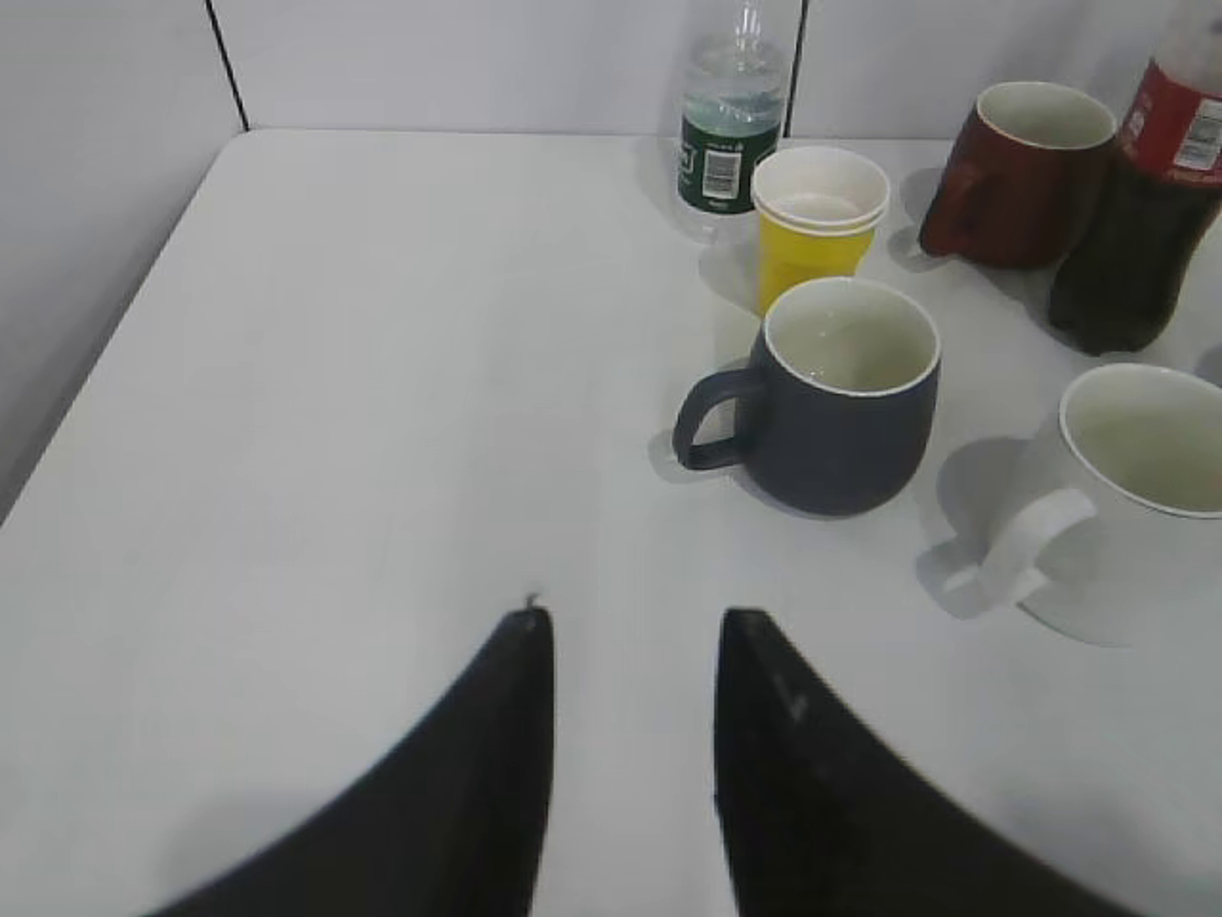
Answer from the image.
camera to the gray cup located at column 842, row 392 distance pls 38.4 cm
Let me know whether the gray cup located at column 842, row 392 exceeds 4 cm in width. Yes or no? yes
